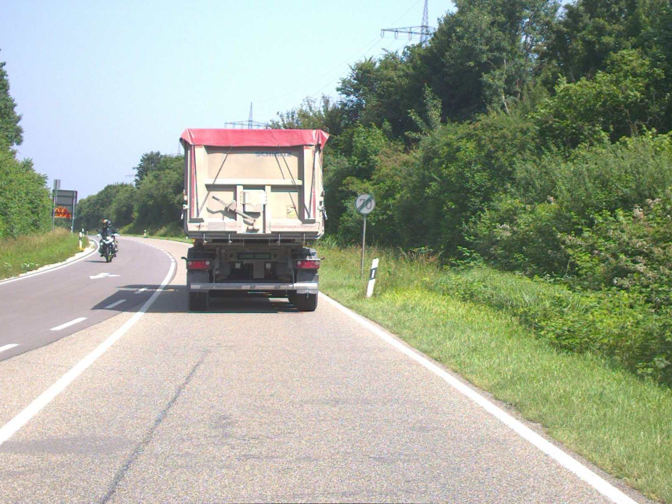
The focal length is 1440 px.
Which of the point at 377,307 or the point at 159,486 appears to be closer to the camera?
the point at 159,486

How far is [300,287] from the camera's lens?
26249 millimetres

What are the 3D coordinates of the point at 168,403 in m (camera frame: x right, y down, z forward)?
(-1.50, 1.34, 12.83)

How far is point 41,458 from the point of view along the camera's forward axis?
31.9 feet

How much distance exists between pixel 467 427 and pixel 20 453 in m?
3.60

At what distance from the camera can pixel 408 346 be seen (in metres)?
19.5

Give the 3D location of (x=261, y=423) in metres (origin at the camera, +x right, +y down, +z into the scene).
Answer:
(-0.60, 1.36, 11.54)

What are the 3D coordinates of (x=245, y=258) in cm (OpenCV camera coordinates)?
(-168, 13, 2680)

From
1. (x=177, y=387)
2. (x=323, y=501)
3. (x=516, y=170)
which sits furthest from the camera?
(x=516, y=170)

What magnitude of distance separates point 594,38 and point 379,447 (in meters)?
51.0

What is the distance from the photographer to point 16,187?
66.8 m

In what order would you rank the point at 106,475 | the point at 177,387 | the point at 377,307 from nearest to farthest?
the point at 106,475
the point at 177,387
the point at 377,307

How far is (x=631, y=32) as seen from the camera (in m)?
57.7

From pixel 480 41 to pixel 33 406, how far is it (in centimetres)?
6310

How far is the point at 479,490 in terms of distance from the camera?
8743 millimetres

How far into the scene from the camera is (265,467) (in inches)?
374

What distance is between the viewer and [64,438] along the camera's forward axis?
1063 centimetres

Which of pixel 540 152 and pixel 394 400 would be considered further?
pixel 540 152

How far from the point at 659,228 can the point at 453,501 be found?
18988mm

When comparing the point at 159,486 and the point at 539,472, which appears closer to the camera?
the point at 159,486

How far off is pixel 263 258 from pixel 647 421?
15.5m

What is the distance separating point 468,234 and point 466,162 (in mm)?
4671

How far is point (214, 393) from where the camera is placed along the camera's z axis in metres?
13.7
